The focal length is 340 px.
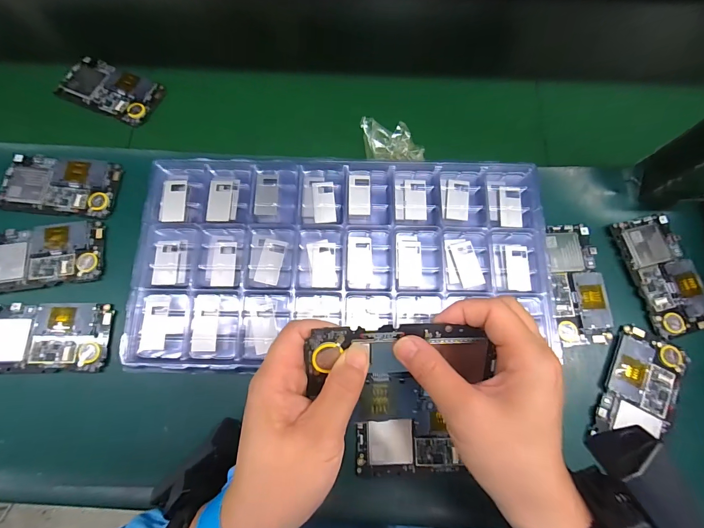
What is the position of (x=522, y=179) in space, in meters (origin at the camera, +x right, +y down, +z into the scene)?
(0.176, -0.087, 0.350)

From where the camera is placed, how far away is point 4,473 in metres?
0.31

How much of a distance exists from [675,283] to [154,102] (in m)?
0.63

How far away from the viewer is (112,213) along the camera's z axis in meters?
0.38

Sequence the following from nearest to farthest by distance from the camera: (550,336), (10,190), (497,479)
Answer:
(497,479) < (550,336) < (10,190)

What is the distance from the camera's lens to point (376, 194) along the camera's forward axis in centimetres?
34.5

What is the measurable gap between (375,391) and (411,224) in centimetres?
17.6

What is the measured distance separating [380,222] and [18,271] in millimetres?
381

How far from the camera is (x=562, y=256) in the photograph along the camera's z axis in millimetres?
360

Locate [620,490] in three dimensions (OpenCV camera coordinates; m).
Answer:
(0.131, 0.110, 0.167)

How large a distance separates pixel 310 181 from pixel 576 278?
29.2 cm

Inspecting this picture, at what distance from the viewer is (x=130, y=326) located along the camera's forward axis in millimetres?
306

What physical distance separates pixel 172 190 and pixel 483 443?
0.34m

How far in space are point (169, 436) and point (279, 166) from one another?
281 mm

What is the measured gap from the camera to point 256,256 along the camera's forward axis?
1.078ft

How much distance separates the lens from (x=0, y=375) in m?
0.33

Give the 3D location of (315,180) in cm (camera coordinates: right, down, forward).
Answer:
(-3.7, -8.5, 34.7)

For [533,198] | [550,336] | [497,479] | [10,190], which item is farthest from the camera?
[10,190]

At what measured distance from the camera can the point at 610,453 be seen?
179mm

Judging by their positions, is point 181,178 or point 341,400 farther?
point 181,178

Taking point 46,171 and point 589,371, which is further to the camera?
point 46,171

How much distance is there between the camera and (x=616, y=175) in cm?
37.7

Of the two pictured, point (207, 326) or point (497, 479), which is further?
point (207, 326)
